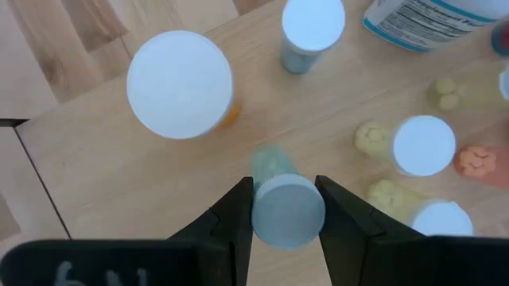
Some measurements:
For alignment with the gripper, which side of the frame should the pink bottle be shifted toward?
left
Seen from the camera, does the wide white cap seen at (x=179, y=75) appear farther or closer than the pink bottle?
closer
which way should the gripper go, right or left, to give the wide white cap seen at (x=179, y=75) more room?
right
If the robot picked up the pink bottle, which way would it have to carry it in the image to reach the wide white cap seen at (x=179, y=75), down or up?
up
